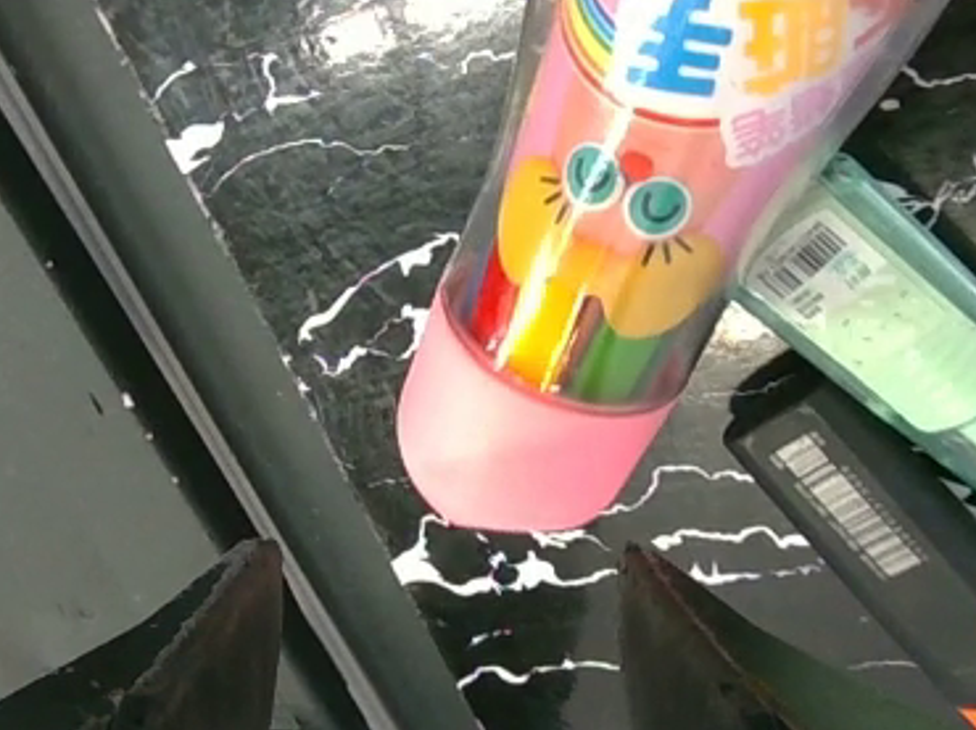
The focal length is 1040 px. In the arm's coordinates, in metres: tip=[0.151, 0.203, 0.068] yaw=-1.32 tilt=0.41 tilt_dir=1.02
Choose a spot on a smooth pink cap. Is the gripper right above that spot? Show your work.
Smooth pink cap: at (502, 457)
Going straight down, the gripper lands at: (482, 488)
Error right in the picture ≈ 0.004 m
Error up in the picture ≈ 0.006 m
Picture right, in the arm's axes = (cos(yaw), sin(yaw)) = (cos(-1.32), sin(-1.32)) = (0.248, -0.969)
Picture up, in the arm's axes = (-sin(yaw), cos(yaw)) = (0.969, 0.248)
Move = error right × picture right + error up × picture up = 0.004 × (0.248, -0.969) + 0.006 × (0.969, 0.248) = (0.007, -0.002) m
New position = tip + move = (0.151, 0.203) + (0.007, -0.002) = (0.158, 0.201) m
Distance to move = √(0.007² + (-0.002)²) = 0.007 m
Lined up (within 0.02 m)? 0.007 < 0.02, so yes
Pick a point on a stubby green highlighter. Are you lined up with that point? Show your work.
Stubby green highlighter: at (848, 278)
Going straight down, the gripper lands at: (482, 488)
Error right in the picture ≈ 0.050 m
Error up in the picture ≈ 0.031 m
Picture right, in the arm's axes = (cos(yaw), sin(yaw)) = (cos(-1.32), sin(-1.32)) = (0.248, -0.969)
Picture up, in the arm's axes = (-sin(yaw), cos(yaw)) = (0.969, 0.248)
Move = error right × picture right + error up × picture up = 0.050 × (0.248, -0.969) + 0.031 × (0.969, 0.248) = (0.042, -0.041) m
New position = tip + move = (0.151, 0.203) + (0.042, -0.041) = (0.193, 0.162) m
Distance to move = √(0.042² + (-0.041)²) = 0.059 m
Lined up (within 0.02 m)? 0.059 ≥ 0.02, so no
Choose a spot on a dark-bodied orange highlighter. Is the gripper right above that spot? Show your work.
Dark-bodied orange highlighter: at (871, 504)
Going straight down, the gripper lands at: (482, 488)
Error right in the picture ≈ 0.063 m
Error up in the picture ≈ -0.012 m
Picture right, in the arm's axes = (cos(yaw), sin(yaw)) = (cos(-1.32), sin(-1.32)) = (0.248, -0.969)
Picture up, in the arm's axes = (-sin(yaw), cos(yaw)) = (0.969, 0.248)
Move = error right × picture right + error up × picture up = 0.063 × (0.248, -0.969) + (-0.012) × (0.969, 0.248) = (0.004, -0.064) m
New position = tip + move = (0.151, 0.203) + (0.004, -0.064) = (0.155, 0.139) m
Distance to move = √(0.004² + (-0.064)²) = 0.064 m
Lined up (within 0.02 m)? 0.064 ≥ 0.02, so no
